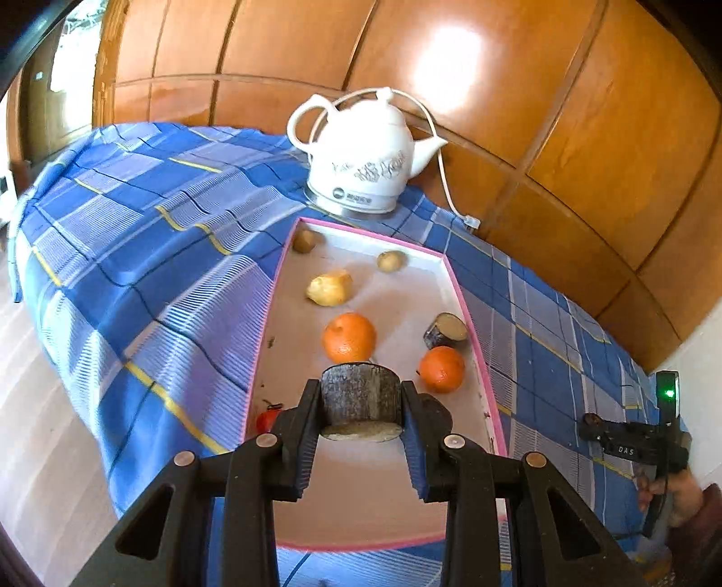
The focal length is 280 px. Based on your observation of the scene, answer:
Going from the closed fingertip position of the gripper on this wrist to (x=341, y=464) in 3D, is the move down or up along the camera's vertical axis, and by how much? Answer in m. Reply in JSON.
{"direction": "down", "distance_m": 0.068}

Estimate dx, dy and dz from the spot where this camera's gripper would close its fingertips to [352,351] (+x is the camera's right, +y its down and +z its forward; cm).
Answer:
(-0.4, -0.8, 7.1)

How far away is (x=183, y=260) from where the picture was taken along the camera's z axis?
23.0 cm

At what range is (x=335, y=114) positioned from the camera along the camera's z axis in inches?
12.73

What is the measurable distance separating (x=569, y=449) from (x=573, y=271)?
0.427 meters

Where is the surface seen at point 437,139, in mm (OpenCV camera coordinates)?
(120, -268, 349)

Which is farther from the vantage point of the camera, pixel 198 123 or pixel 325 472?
pixel 198 123

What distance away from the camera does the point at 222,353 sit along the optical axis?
19.5 centimetres

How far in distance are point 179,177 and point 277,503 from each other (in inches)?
18.93

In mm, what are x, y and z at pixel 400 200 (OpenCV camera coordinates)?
(81, -222, 501)

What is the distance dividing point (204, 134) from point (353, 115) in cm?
45.2

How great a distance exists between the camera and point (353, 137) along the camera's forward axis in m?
0.318

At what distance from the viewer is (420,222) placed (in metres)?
0.462

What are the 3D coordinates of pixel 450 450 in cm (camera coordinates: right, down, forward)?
(2.7, 4.0, 7.2)

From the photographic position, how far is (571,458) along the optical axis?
0.758ft

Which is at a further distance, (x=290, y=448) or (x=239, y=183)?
(x=239, y=183)

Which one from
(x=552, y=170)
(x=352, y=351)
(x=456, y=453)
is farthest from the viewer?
(x=552, y=170)

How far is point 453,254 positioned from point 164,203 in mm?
428

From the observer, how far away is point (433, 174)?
19.61 inches

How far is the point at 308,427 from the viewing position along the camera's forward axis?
0.283ft

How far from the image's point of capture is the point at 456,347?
252 mm

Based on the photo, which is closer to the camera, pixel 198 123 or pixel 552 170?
pixel 552 170

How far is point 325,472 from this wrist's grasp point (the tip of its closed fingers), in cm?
8.1

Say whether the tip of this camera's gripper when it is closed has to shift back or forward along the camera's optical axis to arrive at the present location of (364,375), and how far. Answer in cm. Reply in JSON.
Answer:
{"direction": "back", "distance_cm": 2.5}

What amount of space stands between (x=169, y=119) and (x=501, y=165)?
3.203ft

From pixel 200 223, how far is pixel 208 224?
0.011 metres

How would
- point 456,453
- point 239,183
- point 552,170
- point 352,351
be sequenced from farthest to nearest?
point 552,170
point 239,183
point 352,351
point 456,453
